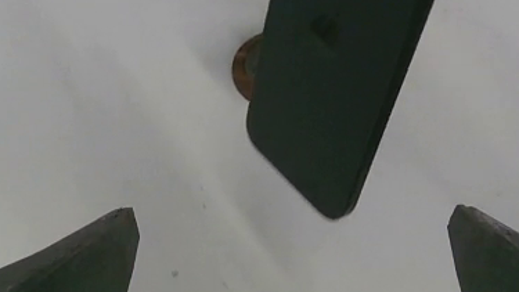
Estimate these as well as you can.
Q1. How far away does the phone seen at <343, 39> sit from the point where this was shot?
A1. 194 mm

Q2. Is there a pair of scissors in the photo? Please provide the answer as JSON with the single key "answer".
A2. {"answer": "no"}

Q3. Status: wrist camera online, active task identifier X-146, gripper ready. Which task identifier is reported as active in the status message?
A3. Task identifier X-146

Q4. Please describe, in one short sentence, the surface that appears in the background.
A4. The background is a plain, pale grey or white surface with a few small dark specks.

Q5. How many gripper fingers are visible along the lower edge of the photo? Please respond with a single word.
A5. Two

